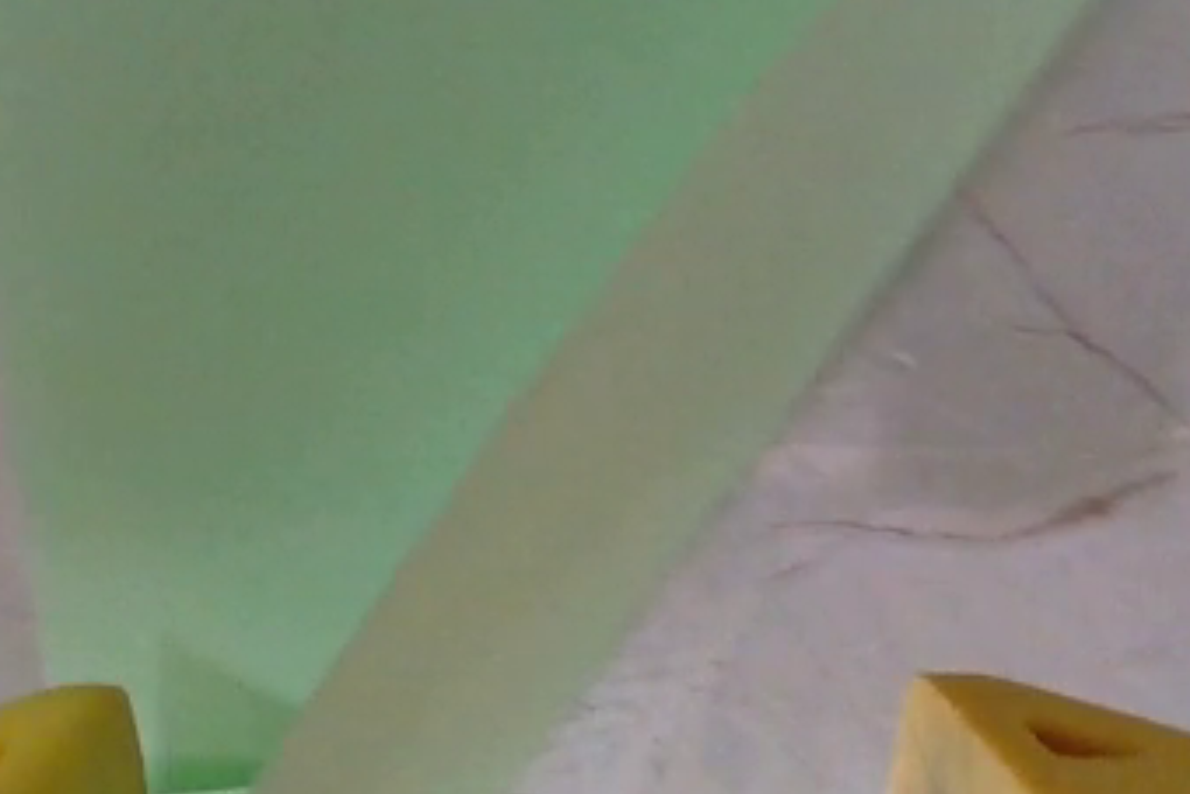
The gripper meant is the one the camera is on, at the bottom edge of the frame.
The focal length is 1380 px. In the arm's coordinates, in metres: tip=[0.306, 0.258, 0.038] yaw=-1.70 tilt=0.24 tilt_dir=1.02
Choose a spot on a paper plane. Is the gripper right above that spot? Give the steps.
Paper plane: at (439, 26)
Spot straight below the gripper: (573, 561)
Error right in the image ≈ -0.010 m
Error up in the image ≈ 0.045 m
Image right, in the arm's axes = (cos(yaw), sin(yaw)) = (cos(-1.70), sin(-1.70)) = (-0.129, -0.992)
Image up, in the arm's axes = (-sin(yaw), cos(yaw)) = (0.992, -0.129)
Move = error right × image right + error up × image up = -0.010 × (-0.129, -0.992) + 0.045 × (0.992, -0.129) = (0.046, 0.004) m
Target = tip + move = (0.306, 0.258) + (0.046, 0.004) = (0.352, 0.262) m
Length of the move = √(0.046² + 0.004²) = 0.046 m
Lined up (within 0.02 m)? 0.046 ≥ 0.02, so no
